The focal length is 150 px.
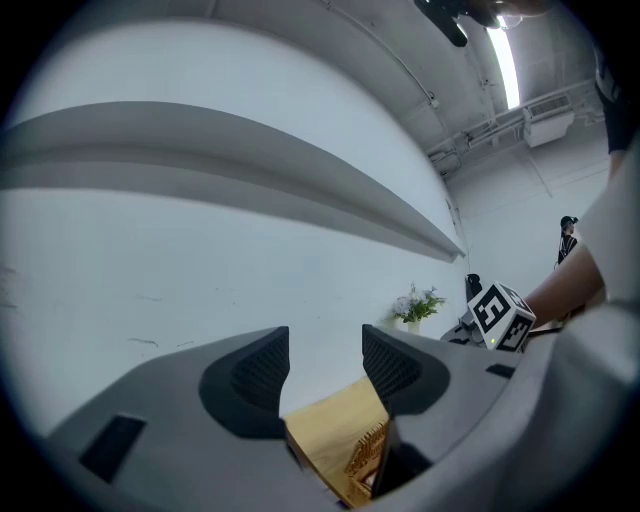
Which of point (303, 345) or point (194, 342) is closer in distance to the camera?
point (194, 342)

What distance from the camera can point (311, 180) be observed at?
508 millimetres

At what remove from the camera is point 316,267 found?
480 mm

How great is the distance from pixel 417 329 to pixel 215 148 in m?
0.955

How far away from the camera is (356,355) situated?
1.593 feet

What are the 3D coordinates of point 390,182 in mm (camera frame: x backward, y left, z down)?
(-584, -297, -310)

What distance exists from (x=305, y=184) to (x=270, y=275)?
0.354 m

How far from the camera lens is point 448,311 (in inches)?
48.98

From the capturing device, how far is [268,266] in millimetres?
396

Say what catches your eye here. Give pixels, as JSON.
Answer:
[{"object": "table", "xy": [335, 425]}, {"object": "box", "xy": [367, 457]}]

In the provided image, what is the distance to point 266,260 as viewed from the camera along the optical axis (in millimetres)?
396

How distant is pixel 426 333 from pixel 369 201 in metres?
0.947

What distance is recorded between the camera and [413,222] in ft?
2.811

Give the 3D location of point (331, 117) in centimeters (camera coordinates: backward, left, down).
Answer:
(-46.9, -3.8, -53.3)

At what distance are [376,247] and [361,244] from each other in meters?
0.108

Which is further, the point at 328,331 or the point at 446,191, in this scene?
the point at 446,191

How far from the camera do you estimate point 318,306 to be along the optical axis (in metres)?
0.451

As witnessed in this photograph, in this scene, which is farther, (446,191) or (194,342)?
(446,191)
